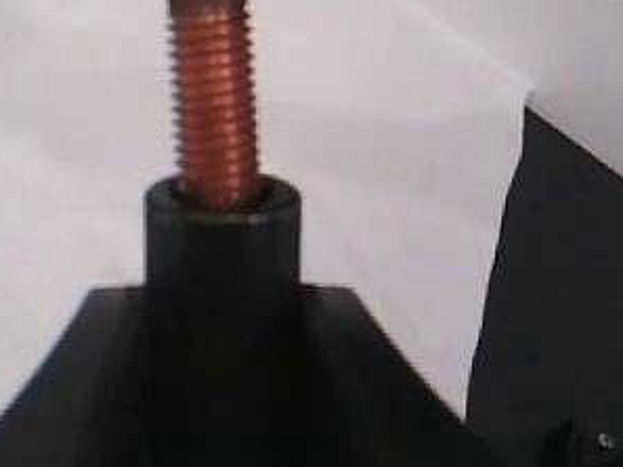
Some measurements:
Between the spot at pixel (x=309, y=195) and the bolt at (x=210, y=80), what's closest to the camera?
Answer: The bolt at (x=210, y=80).
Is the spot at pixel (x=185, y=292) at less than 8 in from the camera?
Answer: Yes.
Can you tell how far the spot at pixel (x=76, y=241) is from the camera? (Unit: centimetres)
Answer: 46.6 cm.
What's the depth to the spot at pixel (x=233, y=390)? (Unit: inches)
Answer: 4.3 in.
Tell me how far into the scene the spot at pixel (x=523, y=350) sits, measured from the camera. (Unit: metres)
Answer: 0.587 m.
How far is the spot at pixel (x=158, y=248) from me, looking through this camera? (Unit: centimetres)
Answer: 10.8 cm.
